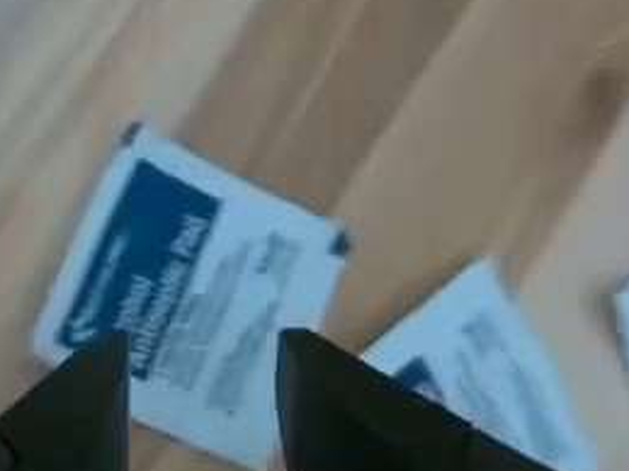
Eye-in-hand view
1. How far is the spot at (406, 71) from where the picture was taken (centimeters)?
Its depth is about 16.8 cm.
2. Please compute the straight-line distance between the spot at (316, 66) and the spot at (406, 71). Give it in centimeters.
Close to 2.0 cm.
3. Tell me the distance between the spot at (1, 362) and the spot at (173, 69). Give it in centimeters.
I get 6.3 cm.
4. What is the depth value of the spot at (316, 66) (centimeters)?
The spot at (316, 66) sits about 16.0 cm away.
5. Camera-to-spot at (1, 362) range (centimeters)?
About 13.0 cm.
6. Please tell me the depth of the spot at (30, 161) as seen from the camera. Give it in centimeters.
Close to 13.4 cm.
7. In terms of depth, which comes first from the camera: the spot at (146, 163) or the spot at (581, 321)?
The spot at (146, 163).
